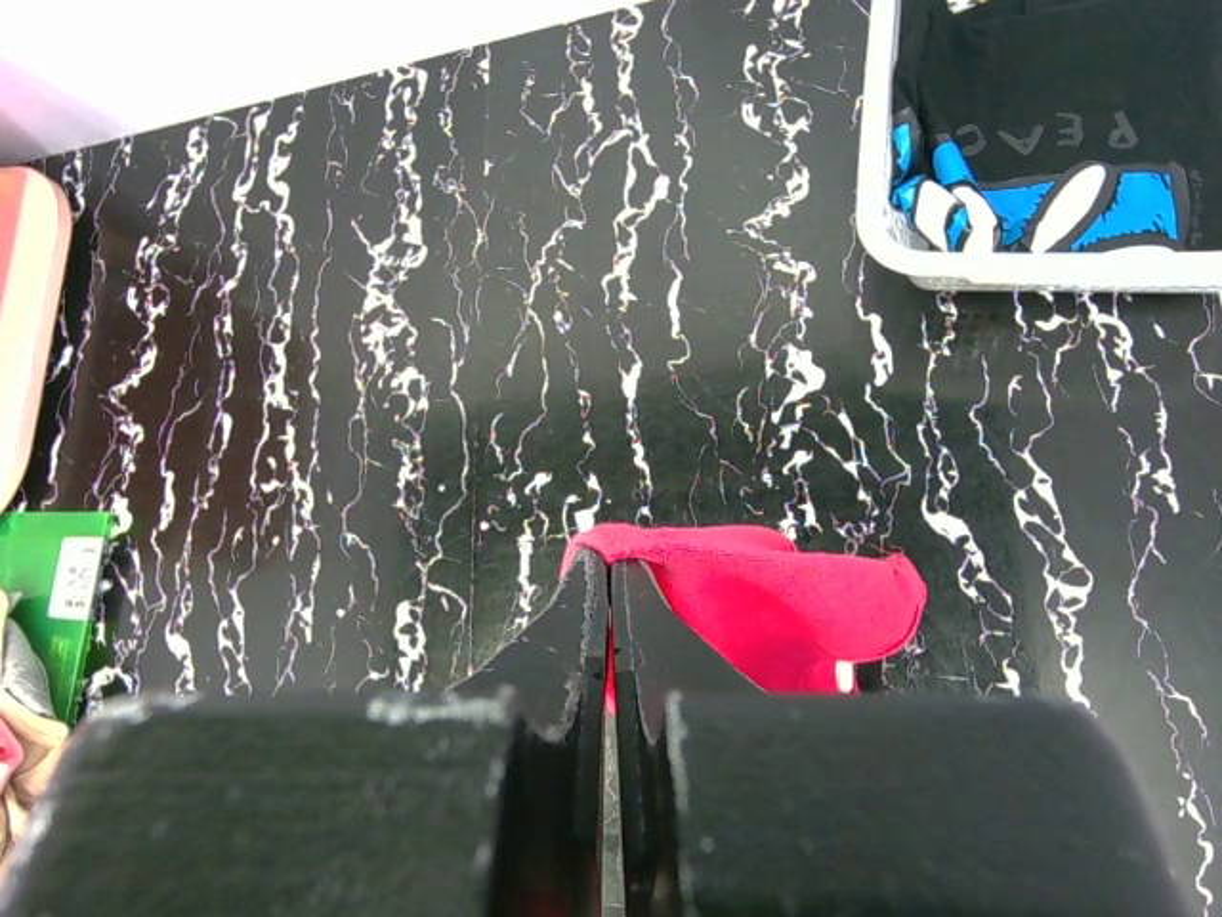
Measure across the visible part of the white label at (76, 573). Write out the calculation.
Actual size ≈ 7.0 cm
Opposite edges: (69, 619), (83, 538)
Size in the image = √((83 - 69)² + (619 - 538)²) = 82 px
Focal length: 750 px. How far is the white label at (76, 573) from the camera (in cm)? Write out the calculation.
Distance = focal length · actual size / size in the image = 750 · 7.0 / 82 = 64.0 cm
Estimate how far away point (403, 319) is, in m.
0.629
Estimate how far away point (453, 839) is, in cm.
3.2
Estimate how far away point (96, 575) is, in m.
0.641
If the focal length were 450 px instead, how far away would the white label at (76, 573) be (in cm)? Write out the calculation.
Distance = focal length · actual size / size in the image = 450 · 7.0 / 82 = 38.4 cm
